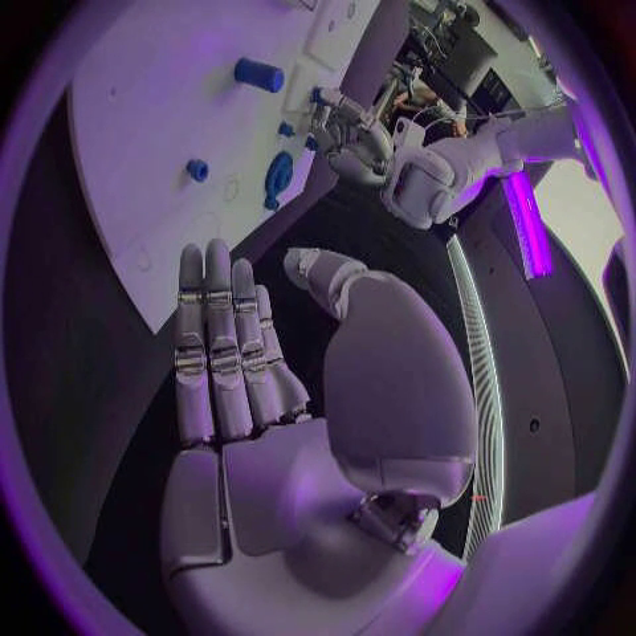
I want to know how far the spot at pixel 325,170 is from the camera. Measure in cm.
47.7 centimeters.
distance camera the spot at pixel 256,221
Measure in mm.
277 millimeters.
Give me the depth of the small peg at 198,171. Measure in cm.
9.7 centimeters.
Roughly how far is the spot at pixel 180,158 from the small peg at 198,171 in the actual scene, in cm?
1.6 centimeters.
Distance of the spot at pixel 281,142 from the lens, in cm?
20.5 centimeters.
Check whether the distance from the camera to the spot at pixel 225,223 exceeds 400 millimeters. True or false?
False.
